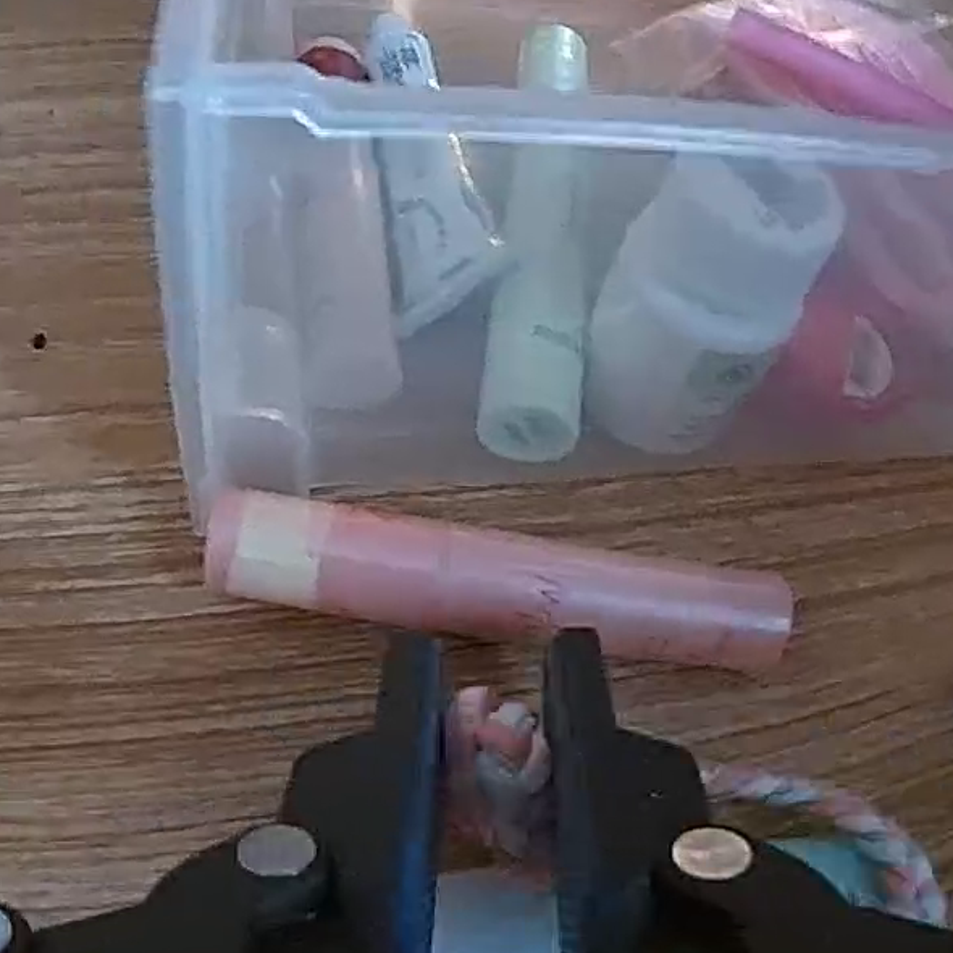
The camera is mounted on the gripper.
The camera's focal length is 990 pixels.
Question: Considering only horizontal position, should the pink tube located at [298, 553] be moved right or left to be centred in the frame?
(A) left
(B) right
Answer: B

Question: Is the pink tube located at [298, 553] thinner than 30 mm across?
(A) Yes
(B) No
Answer: A

